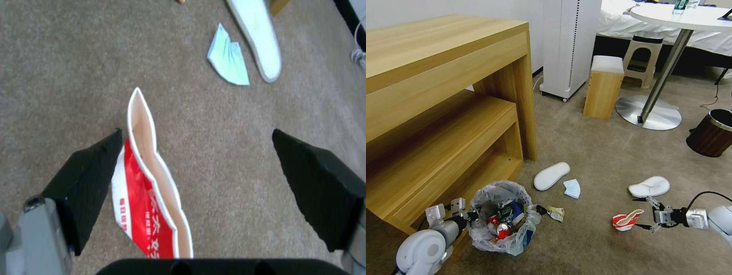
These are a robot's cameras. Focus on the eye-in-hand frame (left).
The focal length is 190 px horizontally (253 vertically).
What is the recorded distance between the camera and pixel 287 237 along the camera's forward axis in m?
0.43

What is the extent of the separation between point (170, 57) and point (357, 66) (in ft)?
4.07

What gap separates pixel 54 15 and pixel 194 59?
0.25 m

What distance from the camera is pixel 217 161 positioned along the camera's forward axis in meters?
0.37

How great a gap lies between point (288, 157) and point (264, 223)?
1.110 ft

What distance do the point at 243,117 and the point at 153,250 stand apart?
1.002 feet

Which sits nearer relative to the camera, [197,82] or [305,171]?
[305,171]

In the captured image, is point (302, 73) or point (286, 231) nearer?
point (286, 231)

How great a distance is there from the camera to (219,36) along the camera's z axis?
0.42 m

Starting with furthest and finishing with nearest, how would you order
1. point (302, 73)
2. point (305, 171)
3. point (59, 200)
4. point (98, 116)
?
1. point (302, 73)
2. point (98, 116)
3. point (305, 171)
4. point (59, 200)

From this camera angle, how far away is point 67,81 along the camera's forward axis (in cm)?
26.8

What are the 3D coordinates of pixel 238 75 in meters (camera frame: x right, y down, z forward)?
(0.133, -0.113, 0.447)

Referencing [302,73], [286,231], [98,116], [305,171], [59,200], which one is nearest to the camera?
[59,200]

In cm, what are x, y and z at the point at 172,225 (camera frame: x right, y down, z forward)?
(-1.2, 7.1, 20.3)

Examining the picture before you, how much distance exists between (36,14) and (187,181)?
296mm

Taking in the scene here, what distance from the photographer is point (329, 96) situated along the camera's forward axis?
74.8 centimetres

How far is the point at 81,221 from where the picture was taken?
7.6cm

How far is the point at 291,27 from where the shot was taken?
689 millimetres

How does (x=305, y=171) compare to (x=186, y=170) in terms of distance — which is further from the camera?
(x=186, y=170)

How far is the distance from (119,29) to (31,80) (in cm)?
14.6

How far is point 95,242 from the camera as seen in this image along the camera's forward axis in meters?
0.24

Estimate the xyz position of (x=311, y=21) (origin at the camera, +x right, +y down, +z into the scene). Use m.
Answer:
(0.574, -0.387, 0.821)

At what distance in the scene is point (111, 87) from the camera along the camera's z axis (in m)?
0.30
